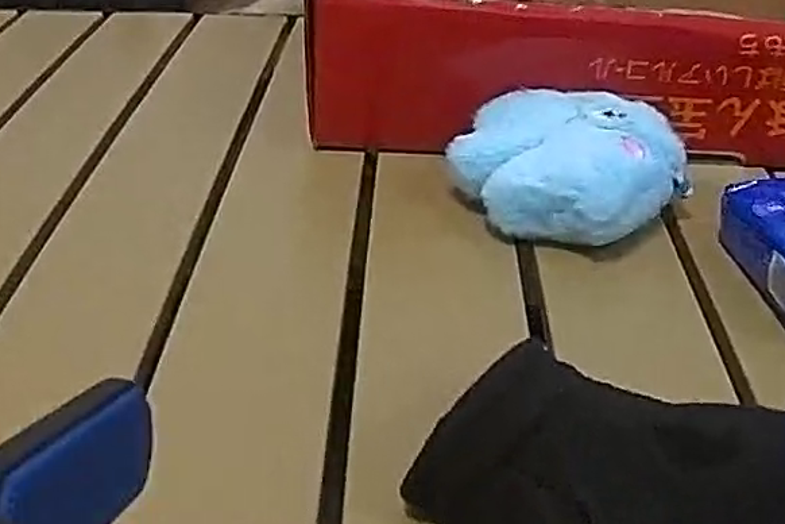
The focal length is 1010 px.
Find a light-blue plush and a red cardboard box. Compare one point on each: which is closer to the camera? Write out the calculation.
Light-blue plush: at (571, 162), depth ≈ 35.6 cm
Red cardboard box: at (658, 81), depth ≈ 41.9 cm
Depths: 35.6 < 41.9
Closer to the camera: light-blue plush
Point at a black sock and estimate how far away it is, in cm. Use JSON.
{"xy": [618, 500], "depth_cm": 21.4}
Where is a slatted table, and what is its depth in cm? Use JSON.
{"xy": [159, 210], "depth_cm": 37.3}
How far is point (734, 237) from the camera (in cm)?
35.6
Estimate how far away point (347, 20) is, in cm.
40.4
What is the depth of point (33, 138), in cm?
42.3
